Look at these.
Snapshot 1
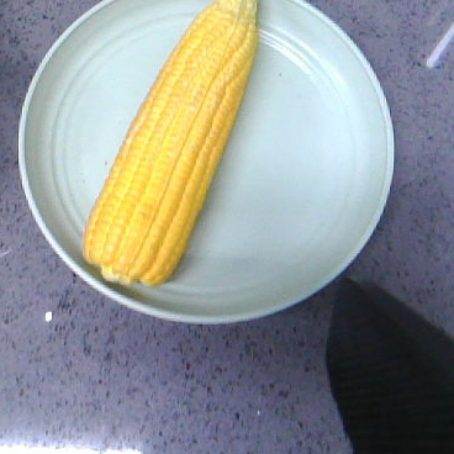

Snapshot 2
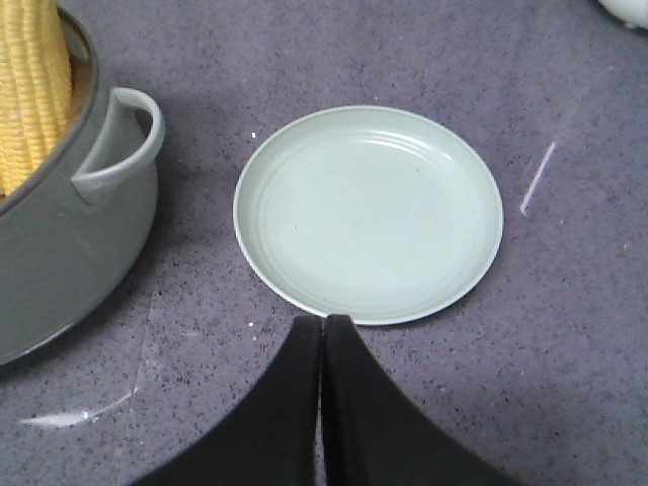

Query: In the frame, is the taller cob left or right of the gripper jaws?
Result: left
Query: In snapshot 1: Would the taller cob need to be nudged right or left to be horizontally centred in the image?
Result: right
